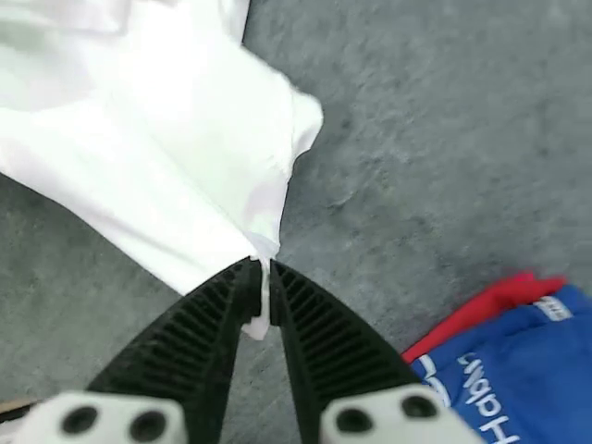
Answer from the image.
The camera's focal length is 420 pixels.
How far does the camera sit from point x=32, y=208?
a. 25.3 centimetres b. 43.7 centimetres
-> a.
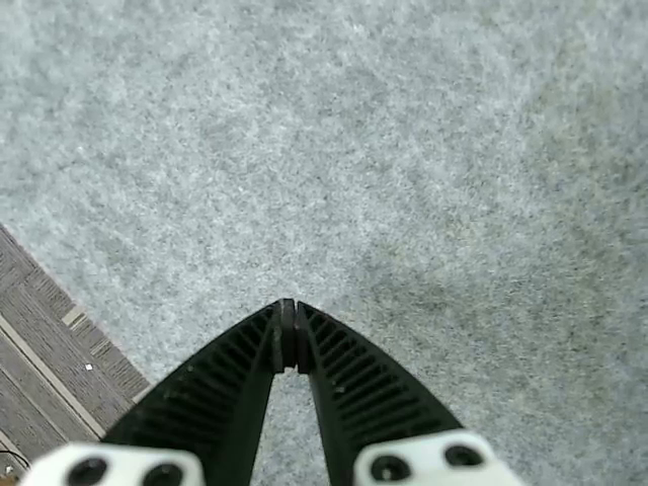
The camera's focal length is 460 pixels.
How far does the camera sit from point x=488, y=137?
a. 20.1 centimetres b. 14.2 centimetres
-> b.
